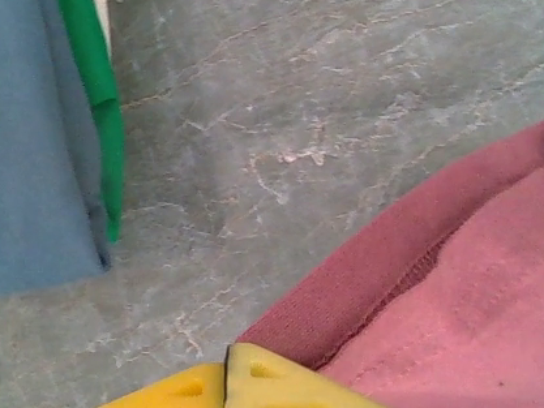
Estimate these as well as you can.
Estimate how far from the lens the surface at (235, 159) is. Answer: 24.9 cm.
whats closer to the camera the surface at (172, 84) or the surface at (471, 403) Answer: The surface at (471, 403).
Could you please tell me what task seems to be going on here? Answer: A gripper seems to be handling pieces of fabric or clothing on a flat surface.
Check if the maroon hem at (422, 262) is closer to camera than the surface at (200, 18). Answer yes or no. Answer: Yes.
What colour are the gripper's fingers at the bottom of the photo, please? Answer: The gripper's fingers are yellow.
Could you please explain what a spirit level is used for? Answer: A spirit level is used to check whether a surface is perfectly horizontal or vertical.
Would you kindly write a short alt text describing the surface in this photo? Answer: A grey, marble-patterned surface with light veins runs between pieces of cloth.
